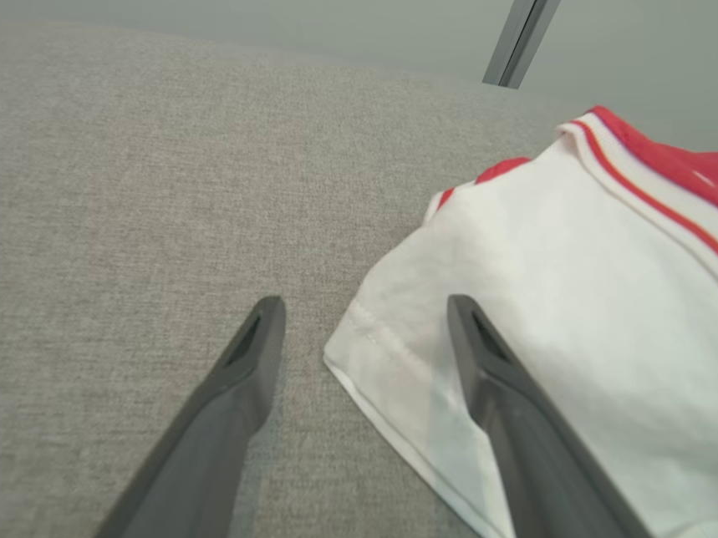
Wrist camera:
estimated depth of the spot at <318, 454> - 4 in
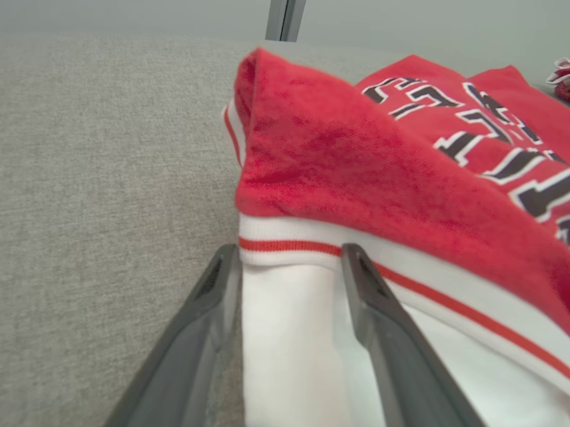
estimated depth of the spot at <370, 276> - 4 in
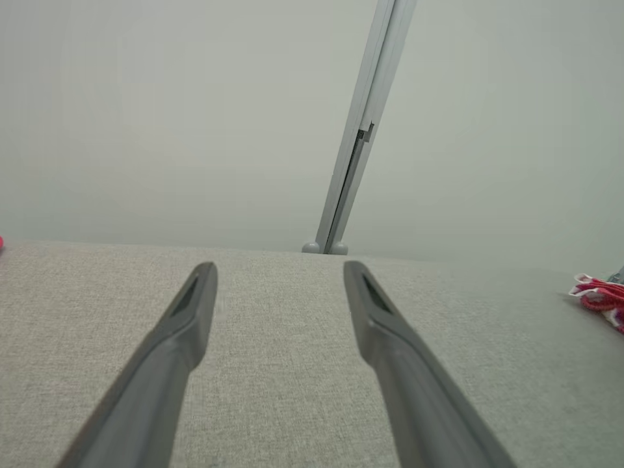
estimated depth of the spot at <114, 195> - 21 in
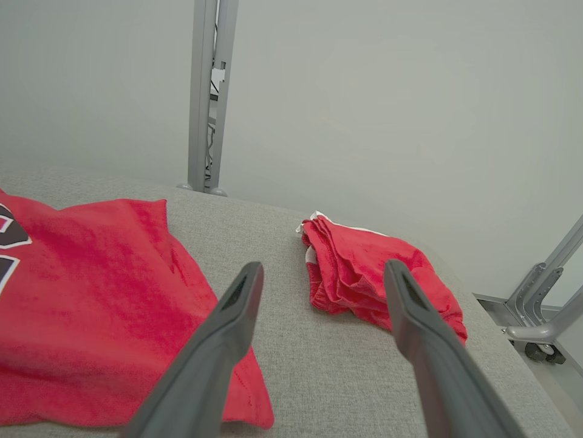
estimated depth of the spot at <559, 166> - 26 in
